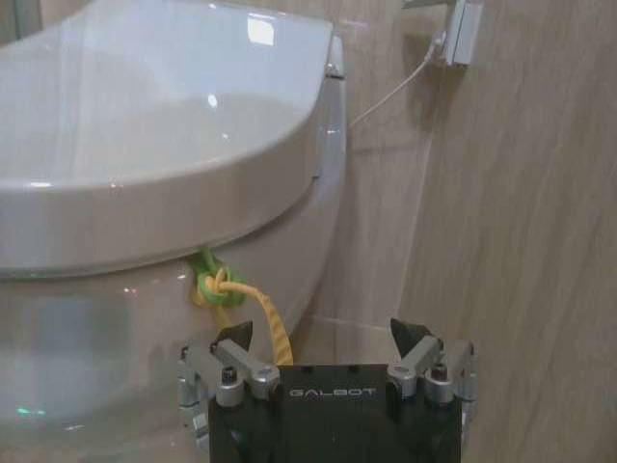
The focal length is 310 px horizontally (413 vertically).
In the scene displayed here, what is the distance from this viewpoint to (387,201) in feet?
2.576

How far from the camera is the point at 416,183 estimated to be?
30.64 inches

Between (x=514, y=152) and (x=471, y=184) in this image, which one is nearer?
(x=514, y=152)

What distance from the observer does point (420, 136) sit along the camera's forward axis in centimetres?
75.7

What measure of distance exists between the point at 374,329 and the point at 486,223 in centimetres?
38.7

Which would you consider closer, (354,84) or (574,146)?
(574,146)

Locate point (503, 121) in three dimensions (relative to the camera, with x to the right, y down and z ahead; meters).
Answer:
(0.321, -0.143, 0.524)

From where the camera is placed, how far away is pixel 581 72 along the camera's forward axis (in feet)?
1.229

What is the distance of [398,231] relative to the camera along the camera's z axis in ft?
2.614

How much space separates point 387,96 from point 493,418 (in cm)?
54.2

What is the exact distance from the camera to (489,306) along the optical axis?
1.625 ft

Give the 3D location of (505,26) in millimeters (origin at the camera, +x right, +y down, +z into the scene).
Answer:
(345, -279, 557)

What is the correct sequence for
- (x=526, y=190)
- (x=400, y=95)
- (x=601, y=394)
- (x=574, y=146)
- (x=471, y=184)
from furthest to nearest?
(x=400, y=95) > (x=471, y=184) > (x=526, y=190) > (x=574, y=146) > (x=601, y=394)

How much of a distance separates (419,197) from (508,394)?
1.410 ft

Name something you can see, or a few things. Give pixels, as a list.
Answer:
- green-and-yellow band (227, 294)
- bowl (145, 327)

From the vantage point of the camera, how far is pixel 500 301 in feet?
1.539

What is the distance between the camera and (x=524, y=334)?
1.344ft

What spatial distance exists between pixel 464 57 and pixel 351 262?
1.409 ft
